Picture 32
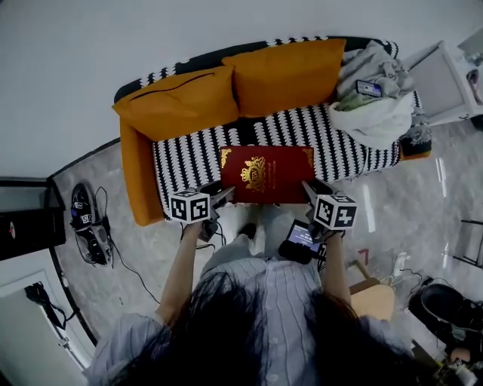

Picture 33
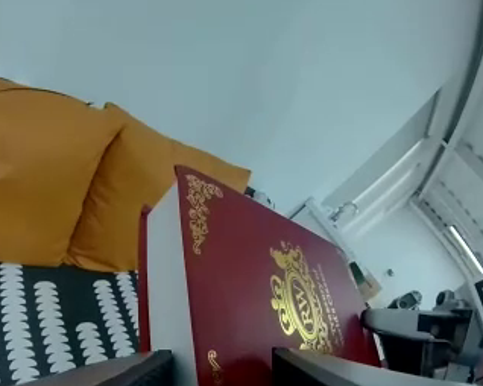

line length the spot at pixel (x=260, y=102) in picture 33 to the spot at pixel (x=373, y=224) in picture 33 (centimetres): 483
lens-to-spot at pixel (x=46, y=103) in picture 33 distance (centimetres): 29
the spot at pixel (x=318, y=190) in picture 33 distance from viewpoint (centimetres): 158
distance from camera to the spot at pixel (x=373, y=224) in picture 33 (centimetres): 462
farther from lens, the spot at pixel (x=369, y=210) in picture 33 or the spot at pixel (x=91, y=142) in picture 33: spot at pixel (x=369, y=210) in picture 33
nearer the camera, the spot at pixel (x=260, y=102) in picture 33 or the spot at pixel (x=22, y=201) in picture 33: spot at pixel (x=22, y=201) in picture 33
